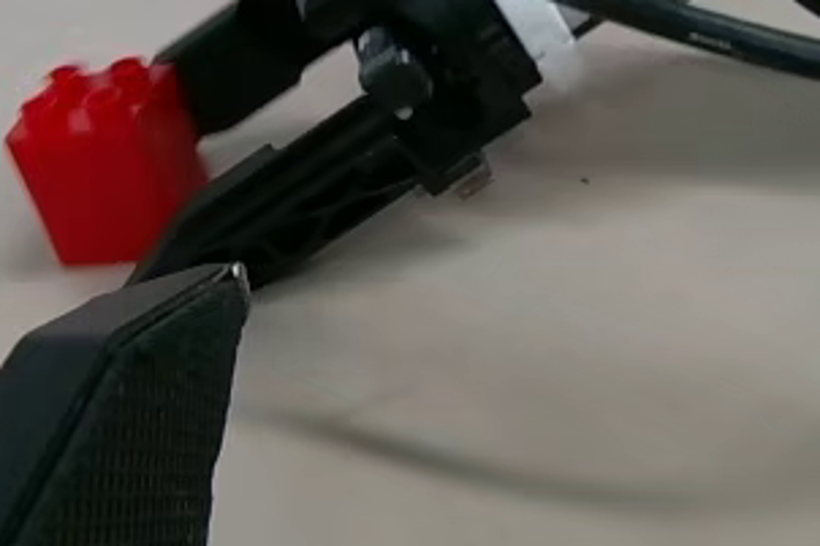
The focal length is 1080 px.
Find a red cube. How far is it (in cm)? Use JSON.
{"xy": [104, 145], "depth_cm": 24.0}
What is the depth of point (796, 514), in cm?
18.0
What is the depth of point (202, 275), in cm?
9.9
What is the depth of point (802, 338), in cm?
21.5
